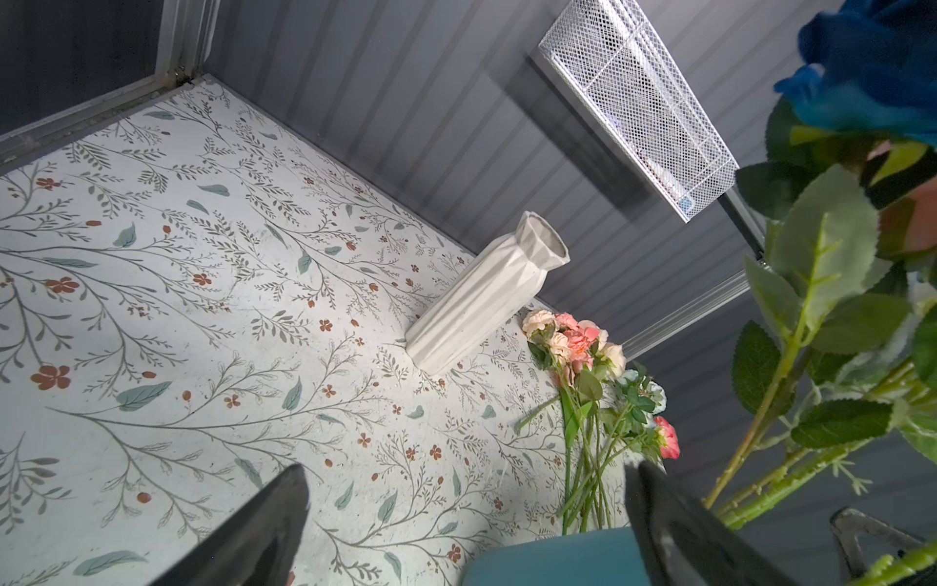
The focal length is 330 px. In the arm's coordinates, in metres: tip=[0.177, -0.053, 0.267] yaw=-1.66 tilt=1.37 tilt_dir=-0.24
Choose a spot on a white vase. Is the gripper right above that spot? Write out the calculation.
White vase: at (499, 283)
Where the gripper would land: below the image
Offset right in the image ≈ 0.111 m
Offset up in the image ≈ 0.246 m
Image right, in the arm's axes = (cos(yaw), sin(yaw)) = (cos(-1.66), sin(-1.66)) = (-0.089, -0.996)
Image up, in the arm's axes = (-sin(yaw), cos(yaw)) = (0.996, -0.089)
Move = offset right × image right + offset up × image up = 0.111 × (-0.089, -0.996) + 0.246 × (0.996, -0.089) = (0.235, -0.132) m
Target = tip + move = (0.177, -0.053) + (0.235, -0.132) = (0.412, -0.185) m
Distance to move = √(0.235² + (-0.132)²) = 0.270 m
Lined up (within 0.02 m)? 0.270 ≥ 0.02, so no
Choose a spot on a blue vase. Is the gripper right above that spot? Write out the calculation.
Blue vase: at (597, 556)
Where the gripper would land: below the image
Offset right in the image ≈ 0.204 m
Offset up in the image ≈ 0.028 m
Image right, in the arm's axes = (cos(yaw), sin(yaw)) = (cos(-1.66), sin(-1.66)) = (-0.089, -0.996)
Image up, in the arm's axes = (-sin(yaw), cos(yaw)) = (0.996, -0.089)
Move = offset right × image right + offset up × image up = 0.204 × (-0.089, -0.996) + 0.028 × (0.996, -0.089) = (0.010, -0.206) m
Target = tip + move = (0.177, -0.053) + (0.010, -0.206) = (0.187, -0.259) m
Distance to move = √(0.010² + (-0.206)²) = 0.206 m
Lined up (within 0.02 m)? 0.206 ≥ 0.02, so no
